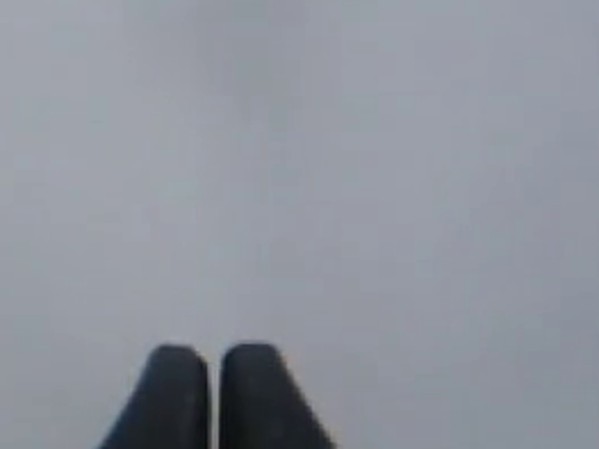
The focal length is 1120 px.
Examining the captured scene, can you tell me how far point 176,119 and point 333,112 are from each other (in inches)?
3.70

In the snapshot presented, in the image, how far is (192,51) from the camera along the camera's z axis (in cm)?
65.8

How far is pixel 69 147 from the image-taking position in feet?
2.20

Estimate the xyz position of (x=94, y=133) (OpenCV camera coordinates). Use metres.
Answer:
(-0.124, -0.055, 0.668)

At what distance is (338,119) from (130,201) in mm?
135

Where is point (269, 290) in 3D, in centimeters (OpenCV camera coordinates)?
(-1.8, 4.0, 68.4)

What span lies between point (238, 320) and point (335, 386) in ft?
0.23

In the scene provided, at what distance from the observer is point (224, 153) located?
669 mm

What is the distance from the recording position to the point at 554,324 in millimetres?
684

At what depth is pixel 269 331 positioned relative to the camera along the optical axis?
2.257ft

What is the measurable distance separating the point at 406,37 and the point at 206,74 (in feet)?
0.39

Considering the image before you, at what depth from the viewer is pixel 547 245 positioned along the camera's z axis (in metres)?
0.68

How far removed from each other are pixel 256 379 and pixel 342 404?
1.945ft

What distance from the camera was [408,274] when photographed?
68.0cm

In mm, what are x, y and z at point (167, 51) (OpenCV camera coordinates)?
(-79, -103, 659)

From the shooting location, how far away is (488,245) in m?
0.68

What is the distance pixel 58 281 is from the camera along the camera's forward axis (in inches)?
26.95

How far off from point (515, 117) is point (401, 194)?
0.08 metres
